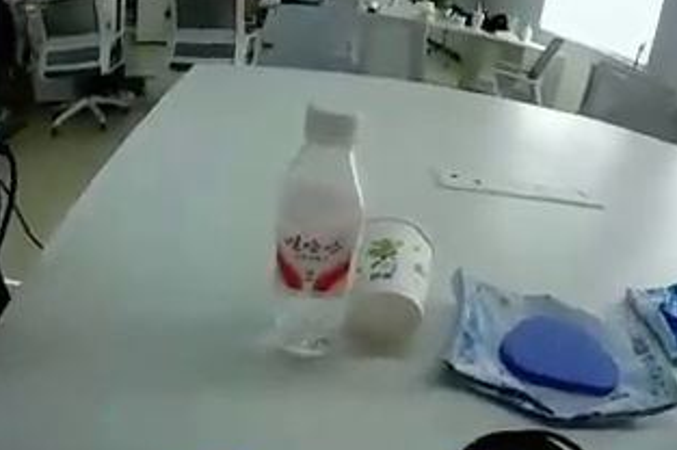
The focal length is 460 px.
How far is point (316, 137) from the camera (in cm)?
24.4
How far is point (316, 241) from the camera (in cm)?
26.4
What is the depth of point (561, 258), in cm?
49.2
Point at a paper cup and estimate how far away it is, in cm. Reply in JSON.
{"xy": [394, 254], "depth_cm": 34.3}
